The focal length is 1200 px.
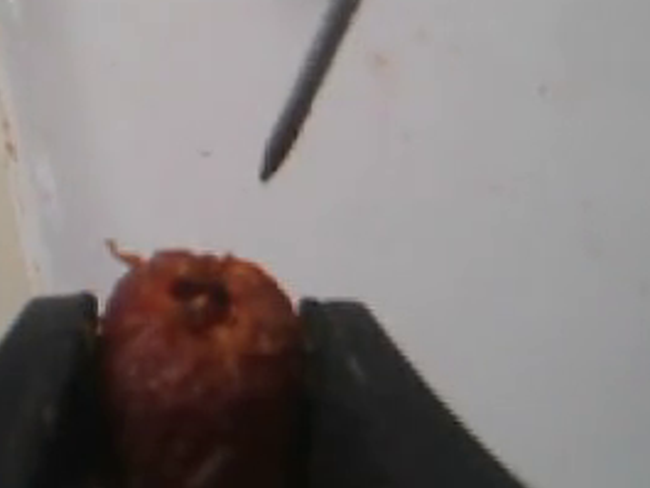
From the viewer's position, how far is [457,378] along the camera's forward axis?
0.202 metres

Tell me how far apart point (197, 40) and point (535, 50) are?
5.9 centimetres

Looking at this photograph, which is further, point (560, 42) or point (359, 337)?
point (560, 42)

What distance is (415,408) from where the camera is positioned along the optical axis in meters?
0.098

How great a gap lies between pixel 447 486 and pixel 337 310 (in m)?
0.030

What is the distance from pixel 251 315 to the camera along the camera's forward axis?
11.5 centimetres

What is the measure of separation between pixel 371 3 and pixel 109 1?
0.173 ft

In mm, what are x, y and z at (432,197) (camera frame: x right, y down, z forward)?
(17, -7, 192)

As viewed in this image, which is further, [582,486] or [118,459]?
[582,486]

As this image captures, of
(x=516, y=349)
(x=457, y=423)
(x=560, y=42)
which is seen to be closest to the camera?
(x=457, y=423)

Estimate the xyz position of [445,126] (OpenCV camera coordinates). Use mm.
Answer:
(18, -18, 186)

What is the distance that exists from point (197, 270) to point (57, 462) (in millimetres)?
29

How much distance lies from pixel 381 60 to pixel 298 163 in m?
0.025

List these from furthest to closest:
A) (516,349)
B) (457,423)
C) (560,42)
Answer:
(516,349), (560,42), (457,423)

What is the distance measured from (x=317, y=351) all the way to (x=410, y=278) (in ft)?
0.305

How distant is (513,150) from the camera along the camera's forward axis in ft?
0.598

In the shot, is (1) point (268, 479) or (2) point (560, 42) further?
(2) point (560, 42)

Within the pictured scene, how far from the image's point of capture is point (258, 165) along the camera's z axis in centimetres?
20.6

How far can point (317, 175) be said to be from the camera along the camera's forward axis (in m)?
0.201

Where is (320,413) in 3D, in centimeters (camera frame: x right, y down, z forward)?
(-0.1, 1.4, 10.6)

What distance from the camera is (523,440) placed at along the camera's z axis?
20.1cm

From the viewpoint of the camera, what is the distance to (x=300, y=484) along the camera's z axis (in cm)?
11.5

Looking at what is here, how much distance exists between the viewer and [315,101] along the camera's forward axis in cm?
19.6
